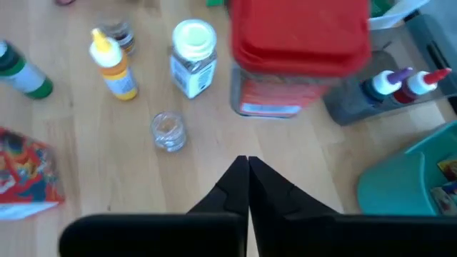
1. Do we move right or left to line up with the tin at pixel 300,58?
Right.
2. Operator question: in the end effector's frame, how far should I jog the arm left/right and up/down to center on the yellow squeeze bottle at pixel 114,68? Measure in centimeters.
Left: 13.2 cm, up: 2.8 cm.
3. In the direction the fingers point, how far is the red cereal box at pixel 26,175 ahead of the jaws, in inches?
About 3.5 in.
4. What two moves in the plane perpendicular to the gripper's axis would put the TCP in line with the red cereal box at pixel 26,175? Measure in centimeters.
Left: 19.9 cm, down: 6.2 cm.
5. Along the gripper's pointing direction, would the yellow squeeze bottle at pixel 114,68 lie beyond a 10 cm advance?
Yes.
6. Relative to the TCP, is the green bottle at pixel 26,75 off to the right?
No.
